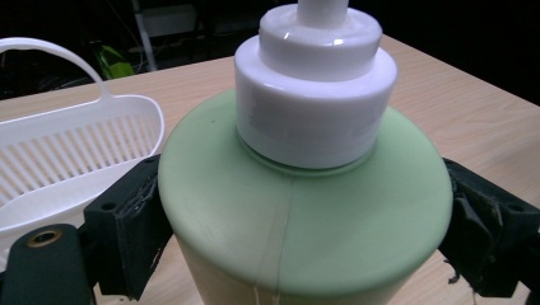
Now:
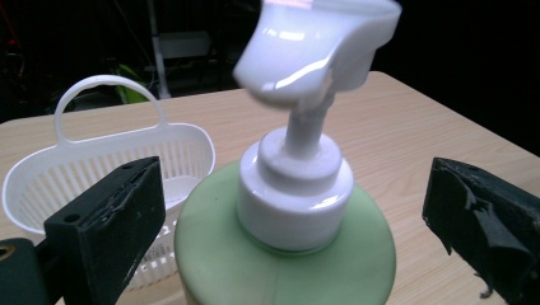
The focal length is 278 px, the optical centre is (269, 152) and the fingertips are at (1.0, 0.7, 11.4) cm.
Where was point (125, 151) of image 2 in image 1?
[65, 132]
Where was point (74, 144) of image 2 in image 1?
[0, 125]
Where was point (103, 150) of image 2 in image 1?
[37, 132]
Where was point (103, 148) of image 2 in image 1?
[37, 129]
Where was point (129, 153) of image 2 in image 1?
[70, 133]
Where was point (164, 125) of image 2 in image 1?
[109, 98]
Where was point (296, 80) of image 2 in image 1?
out of view
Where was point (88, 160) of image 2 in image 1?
[19, 145]
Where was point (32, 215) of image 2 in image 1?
out of view
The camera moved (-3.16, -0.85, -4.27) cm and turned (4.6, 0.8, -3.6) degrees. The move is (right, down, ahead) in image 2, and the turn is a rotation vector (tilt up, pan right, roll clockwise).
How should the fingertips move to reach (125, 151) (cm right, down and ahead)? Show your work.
Match in image 1: (65, 132)
Lens distortion: small
Corrected for the turn = (65, 132) rotated by (-4.6, -0.8, 3.6) degrees = (61, 141)
Shift in x = 61 - 125 = -64 px
Pixels from centre = 61 - 269 = -208 px
Depth = (focal length × move right - pixels from centre × move ahead) / shift = (278 × (-3.16) - (-208) × (-4.27)) / (-64) = (-878.48 - 888.16) / (-64) = -1766.64 / (-64) = 27.6 cm
Right of the camera ≈ -14.4 cm
Down from the camera ≈ -0.1 cm
From the fingertips = (right, down, depth) - fingertips = (-14.4, -0.1, 27.6) - (1.0, 0.7, 11.4) = (-15.4, -0.8, 16.2) cm
Between the fingers? no
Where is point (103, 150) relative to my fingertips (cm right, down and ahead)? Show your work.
Match in image 1: (37, 132)
Lens distortion: small
Corrected for the turn = (37, 132) rotated by (-4.6, -0.8, 3.6) degrees = (32, 139)
Shift in x = 32 - 103 = -71 px
Pixels from centre = 32 - 269 = -237 px
Depth = (focal length × move right - pixels from centre × move ahead) / shift = (278 × (-3.16) - (-237) × (-4.27)) / (-71) = (-878.48 - 1011.99) / (-71) = -1890.47 / (-71) = 26.6 cm
Right of the camera ≈ -16.1 cm
Down from the camera ≈ -0.2 cm
From the fingertips = (right, down, depth) - fingertips = (-16.1, -0.2, 26.6) - (1.0, 0.7, 11.4) = (-17.1, -0.9, 15.2) cm
Between the fingers? no
